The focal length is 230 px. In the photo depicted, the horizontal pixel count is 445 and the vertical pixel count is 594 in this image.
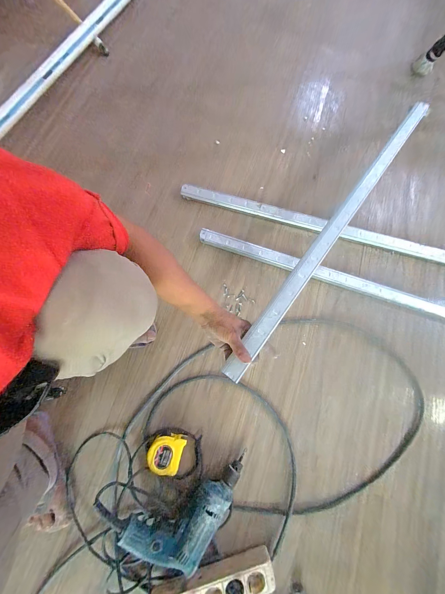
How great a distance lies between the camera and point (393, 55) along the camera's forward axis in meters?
1.260

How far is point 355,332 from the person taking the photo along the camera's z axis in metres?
0.630

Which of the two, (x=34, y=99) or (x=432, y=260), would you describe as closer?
(x=432, y=260)

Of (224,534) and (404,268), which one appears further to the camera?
(404,268)

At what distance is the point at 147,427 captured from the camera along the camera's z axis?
0.554m

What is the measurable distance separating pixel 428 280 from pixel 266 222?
0.507 m

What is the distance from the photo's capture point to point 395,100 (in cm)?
91.2

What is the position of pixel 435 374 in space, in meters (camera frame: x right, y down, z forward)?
(0.578, 0.211, 0.622)

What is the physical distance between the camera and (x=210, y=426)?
579 millimetres

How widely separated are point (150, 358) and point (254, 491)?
1.315 feet

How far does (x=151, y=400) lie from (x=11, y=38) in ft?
5.028

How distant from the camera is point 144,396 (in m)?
0.585

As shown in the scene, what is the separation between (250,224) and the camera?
71.8 cm

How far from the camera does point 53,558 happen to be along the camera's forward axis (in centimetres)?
47.6

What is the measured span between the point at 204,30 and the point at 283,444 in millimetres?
1645

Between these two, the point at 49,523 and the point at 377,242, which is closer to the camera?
the point at 49,523

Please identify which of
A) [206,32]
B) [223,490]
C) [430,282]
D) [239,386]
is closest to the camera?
[223,490]

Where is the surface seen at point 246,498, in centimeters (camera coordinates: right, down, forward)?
(5.6, 46.3, 52.8)

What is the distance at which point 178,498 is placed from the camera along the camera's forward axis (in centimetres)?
49.8

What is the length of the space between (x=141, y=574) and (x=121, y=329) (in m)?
0.590

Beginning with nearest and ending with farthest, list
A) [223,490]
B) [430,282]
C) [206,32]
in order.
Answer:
1. [223,490]
2. [430,282]
3. [206,32]

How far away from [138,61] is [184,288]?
996mm

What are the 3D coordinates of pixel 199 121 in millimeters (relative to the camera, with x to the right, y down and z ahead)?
(-84, -634, 826)
